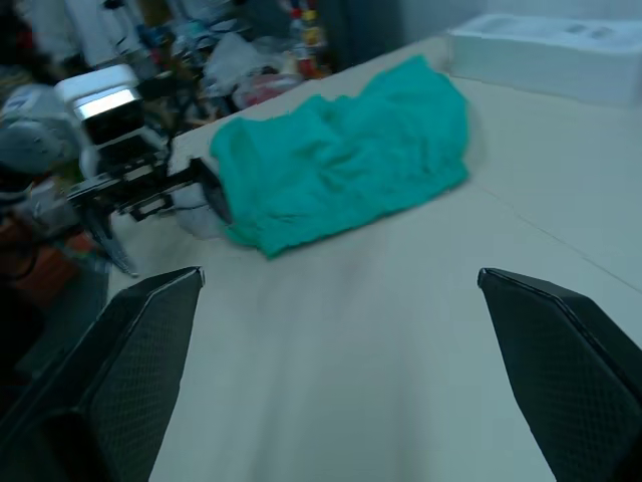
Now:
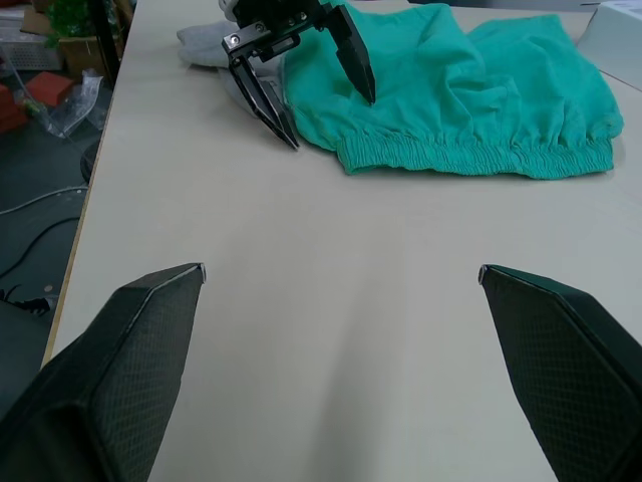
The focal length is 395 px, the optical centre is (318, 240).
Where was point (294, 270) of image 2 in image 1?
[237, 344]
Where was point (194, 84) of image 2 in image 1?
[164, 226]
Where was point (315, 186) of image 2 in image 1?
[249, 277]
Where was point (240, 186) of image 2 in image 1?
[201, 295]
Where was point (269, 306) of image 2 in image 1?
[223, 373]
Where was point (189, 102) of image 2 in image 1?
[162, 243]
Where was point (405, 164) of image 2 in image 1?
[305, 238]
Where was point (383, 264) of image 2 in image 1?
[292, 320]
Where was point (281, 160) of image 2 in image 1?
[226, 265]
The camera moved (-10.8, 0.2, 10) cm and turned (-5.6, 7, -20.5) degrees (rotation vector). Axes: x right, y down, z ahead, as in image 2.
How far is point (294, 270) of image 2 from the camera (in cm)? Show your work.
Same point in image 1: (237, 344)
Lens distortion: small
Corrected for the turn = (237, 344) rotated by (5.6, -7, 20.5) degrees = (162, 263)
Shift in x = 162 - 294 = -132 px
Pixels from centre = 162 - 318 = -156 px
Depth = (focal length * move right - pixels from centre * move ahead) / shift = (395 * (-10.8) - (-156) * 10) / (-132) = (-4266 - (-1560)) / (-132) = -2706 / (-132) = 20.5 cm
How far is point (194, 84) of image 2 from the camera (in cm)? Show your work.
Same point in image 1: (164, 226)
Lens distortion: small
Corrected for the turn = (164, 226) rotated by (5.6, -7, 20.5) degrees = (127, 120)
Shift in x = 127 - 194 = -67 px
Pixels from centre = 127 - 318 = -191 px
Depth = (focal length * move right - pixels from centre * move ahead) / shift = (395 * (-10.8) - (-191) * 10) / (-67) = (-4266 - (-1910)) / (-67) = -2356 / (-67) = 35.2 cm
